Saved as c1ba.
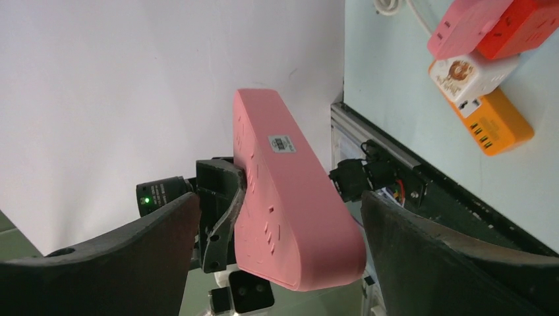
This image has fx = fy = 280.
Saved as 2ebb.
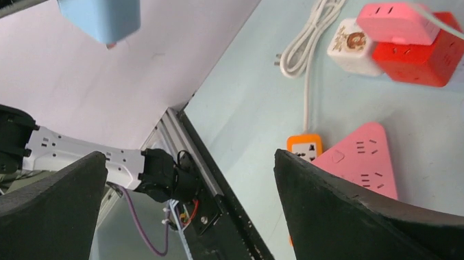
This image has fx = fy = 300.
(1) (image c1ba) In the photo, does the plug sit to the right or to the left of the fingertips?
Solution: right
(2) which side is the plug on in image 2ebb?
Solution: right
